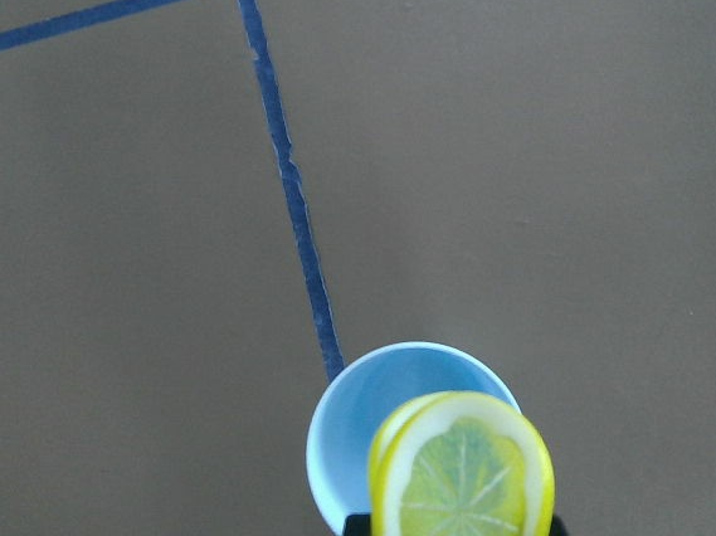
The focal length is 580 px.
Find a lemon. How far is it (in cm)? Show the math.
Position in the image: (459, 466)
Opposite edges: (369, 463), (550, 463)
Span in the image = 550 - 369 = 181 px
True span ≈ 4.5 cm
Depth = focal length × true span / span in the image = 580 × 4.5 / 181 = 14.4 cm
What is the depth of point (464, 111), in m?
0.296
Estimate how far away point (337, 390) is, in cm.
23.2
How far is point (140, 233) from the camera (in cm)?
29.7
